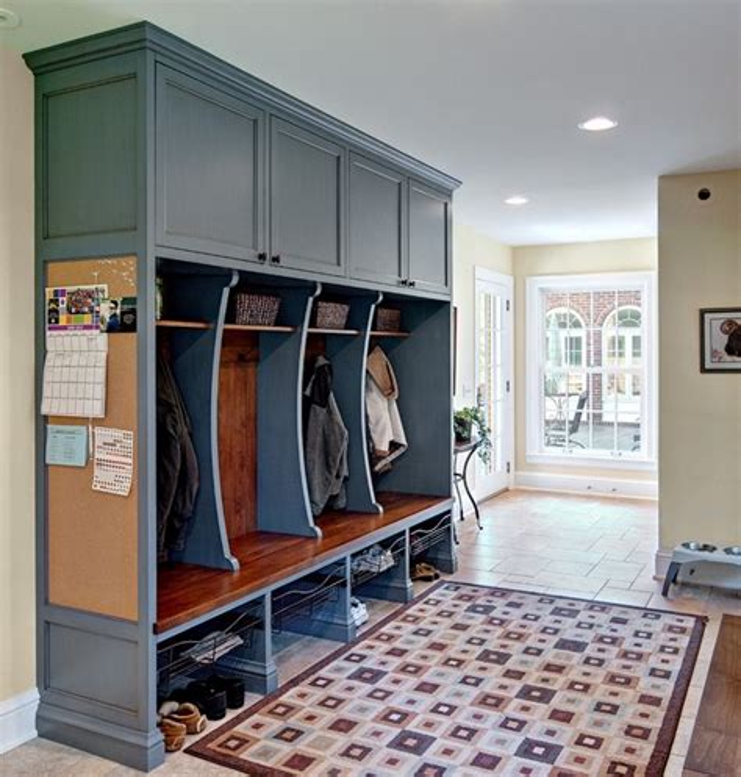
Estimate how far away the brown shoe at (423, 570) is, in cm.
502.0
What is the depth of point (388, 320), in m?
5.133
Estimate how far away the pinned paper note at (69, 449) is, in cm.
293.8
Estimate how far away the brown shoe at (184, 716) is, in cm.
302.7
